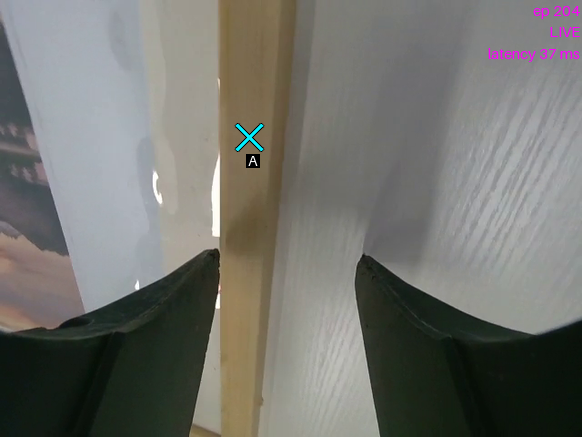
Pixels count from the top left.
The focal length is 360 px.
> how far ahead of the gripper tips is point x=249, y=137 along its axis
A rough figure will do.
3 cm
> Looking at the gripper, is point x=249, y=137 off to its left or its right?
left
